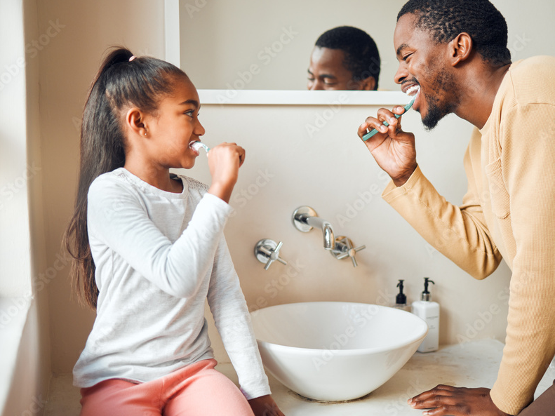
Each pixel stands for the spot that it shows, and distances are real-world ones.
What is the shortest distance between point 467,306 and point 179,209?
98 cm

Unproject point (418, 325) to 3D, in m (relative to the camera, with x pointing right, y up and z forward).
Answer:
(0.34, -0.28, 1.33)

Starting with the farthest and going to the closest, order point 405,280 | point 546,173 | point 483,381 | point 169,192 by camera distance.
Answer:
point 405,280, point 483,381, point 169,192, point 546,173

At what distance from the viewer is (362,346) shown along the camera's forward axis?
1.45 m

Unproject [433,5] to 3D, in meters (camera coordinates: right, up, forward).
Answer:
(0.35, 0.46, 1.24)

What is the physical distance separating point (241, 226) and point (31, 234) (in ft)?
1.81

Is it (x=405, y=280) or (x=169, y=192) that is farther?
(x=405, y=280)

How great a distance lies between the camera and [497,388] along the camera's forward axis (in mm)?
1109

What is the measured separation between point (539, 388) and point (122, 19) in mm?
1368

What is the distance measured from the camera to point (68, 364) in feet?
4.78

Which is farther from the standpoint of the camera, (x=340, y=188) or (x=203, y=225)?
(x=340, y=188)

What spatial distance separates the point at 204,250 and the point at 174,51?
0.62m

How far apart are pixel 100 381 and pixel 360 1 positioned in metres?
1.15

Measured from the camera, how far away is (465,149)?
1635mm

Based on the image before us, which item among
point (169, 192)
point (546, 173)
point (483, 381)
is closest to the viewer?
point (546, 173)

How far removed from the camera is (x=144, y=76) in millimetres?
1143

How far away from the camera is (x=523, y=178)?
103 cm

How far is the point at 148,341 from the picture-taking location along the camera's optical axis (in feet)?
3.63

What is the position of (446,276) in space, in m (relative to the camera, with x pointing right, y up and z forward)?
(0.51, -0.21, 1.66)

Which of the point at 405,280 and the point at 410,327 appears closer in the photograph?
the point at 410,327

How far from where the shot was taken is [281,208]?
153cm

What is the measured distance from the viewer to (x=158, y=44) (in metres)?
1.40

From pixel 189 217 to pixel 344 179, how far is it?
0.54 metres
